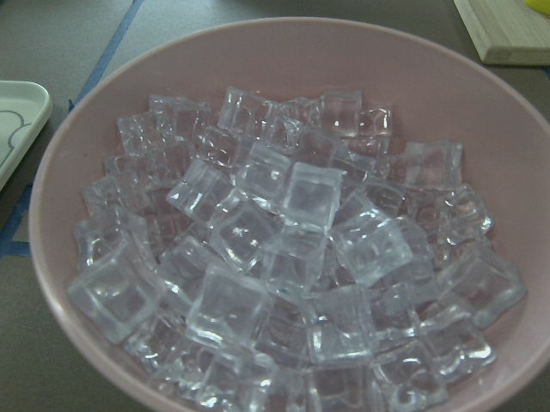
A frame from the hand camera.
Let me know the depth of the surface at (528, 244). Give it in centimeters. 16.1cm
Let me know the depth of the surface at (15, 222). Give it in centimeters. 25.2cm
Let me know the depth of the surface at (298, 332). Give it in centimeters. 14.7cm
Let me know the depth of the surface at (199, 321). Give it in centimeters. 13.8cm
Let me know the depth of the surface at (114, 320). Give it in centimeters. 12.7cm
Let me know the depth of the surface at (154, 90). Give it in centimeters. 20.4cm
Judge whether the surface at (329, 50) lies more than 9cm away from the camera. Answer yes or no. Yes
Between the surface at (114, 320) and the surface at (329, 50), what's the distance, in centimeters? 17.9cm
